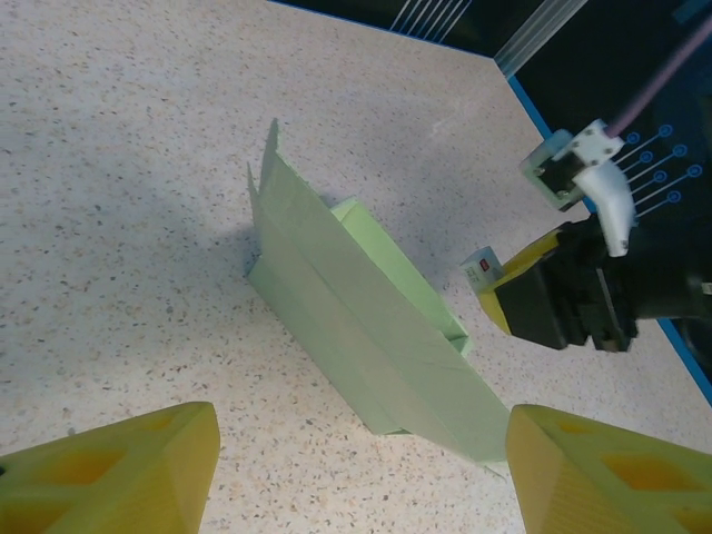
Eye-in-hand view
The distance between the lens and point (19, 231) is 255 millimetres.
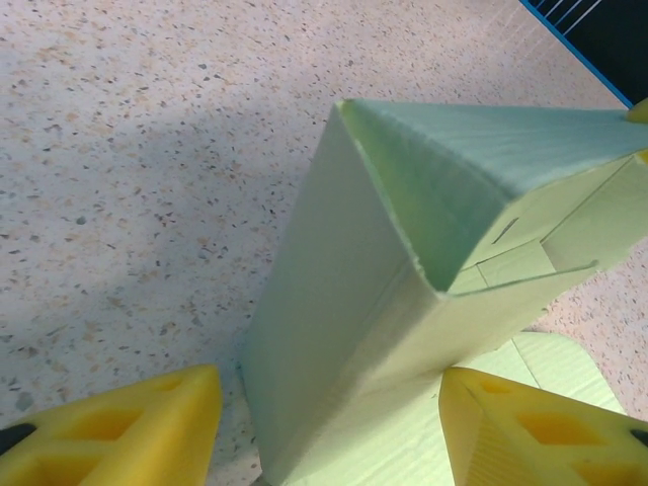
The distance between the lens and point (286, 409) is 105 millimetres.
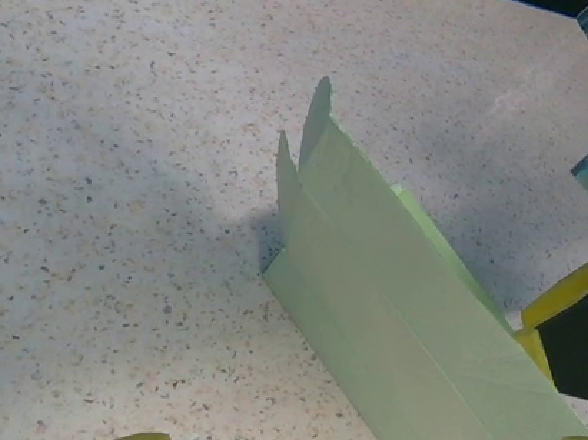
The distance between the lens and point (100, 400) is 261 millimetres.
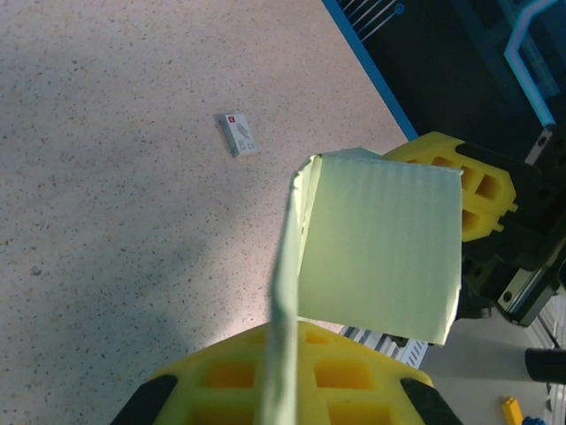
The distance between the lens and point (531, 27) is 558 millimetres.
